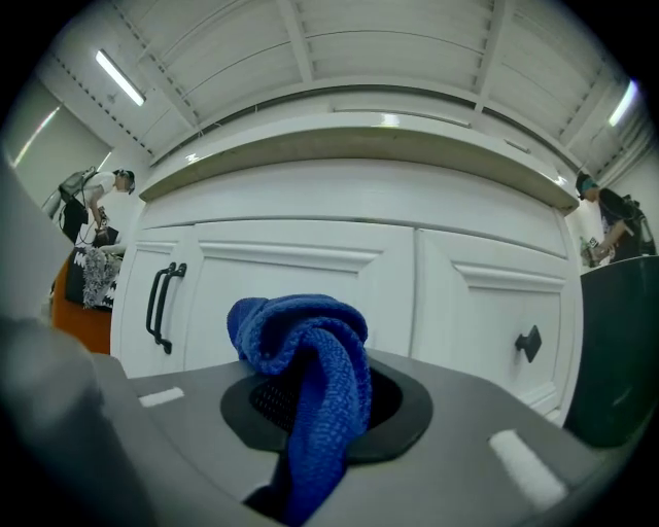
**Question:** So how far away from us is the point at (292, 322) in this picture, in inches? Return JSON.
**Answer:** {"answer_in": 2.8}

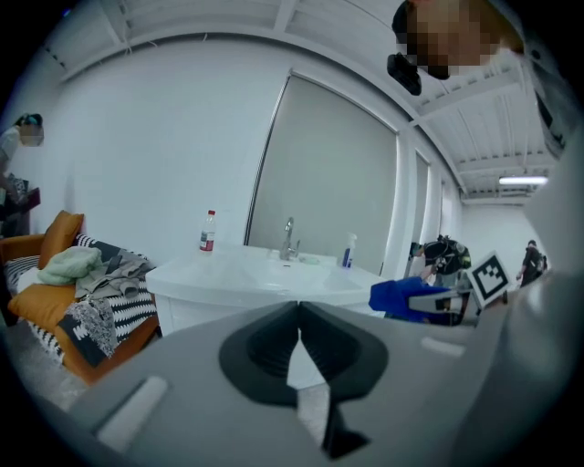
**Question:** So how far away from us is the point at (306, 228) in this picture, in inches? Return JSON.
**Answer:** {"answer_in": 43.9}

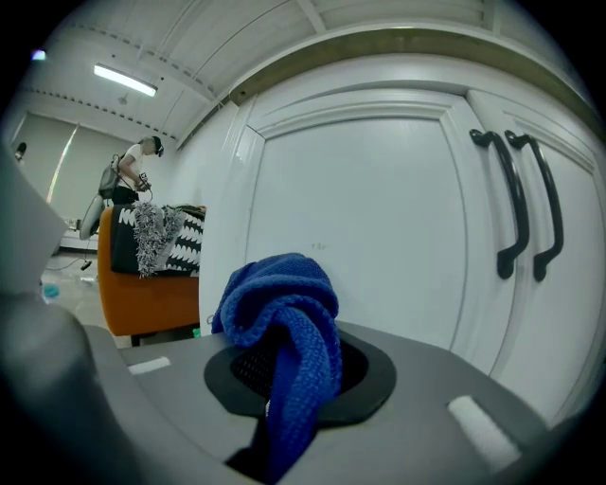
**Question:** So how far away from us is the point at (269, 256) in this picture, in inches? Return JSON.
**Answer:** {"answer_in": 5.1}

